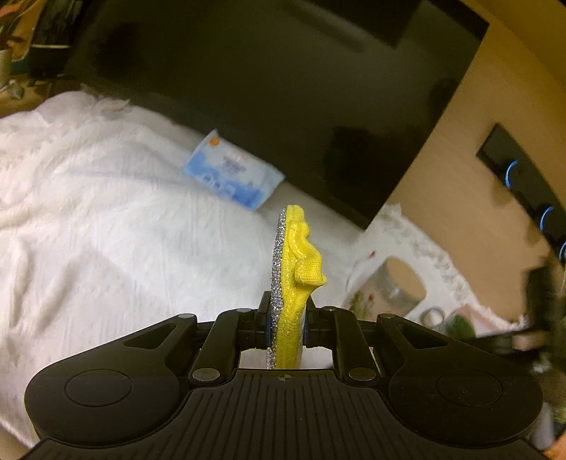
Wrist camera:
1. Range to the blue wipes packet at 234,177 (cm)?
36.0cm
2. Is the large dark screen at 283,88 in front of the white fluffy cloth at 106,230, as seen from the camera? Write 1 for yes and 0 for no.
0
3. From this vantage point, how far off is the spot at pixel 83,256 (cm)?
21.9cm
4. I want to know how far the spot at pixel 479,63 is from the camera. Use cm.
31.7cm
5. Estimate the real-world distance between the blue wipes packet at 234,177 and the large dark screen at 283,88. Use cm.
14.1cm
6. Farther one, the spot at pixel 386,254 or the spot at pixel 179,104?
the spot at pixel 386,254
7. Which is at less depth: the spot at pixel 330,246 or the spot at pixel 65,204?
the spot at pixel 65,204
